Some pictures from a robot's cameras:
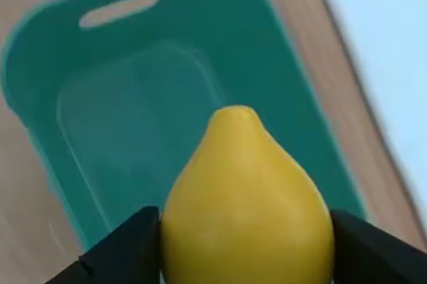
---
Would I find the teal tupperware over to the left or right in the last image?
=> Left.
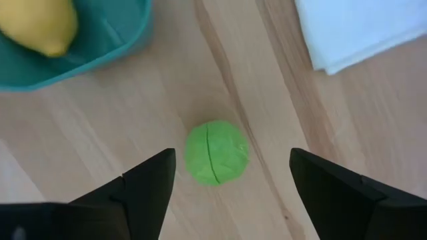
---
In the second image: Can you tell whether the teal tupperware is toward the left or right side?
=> Left.
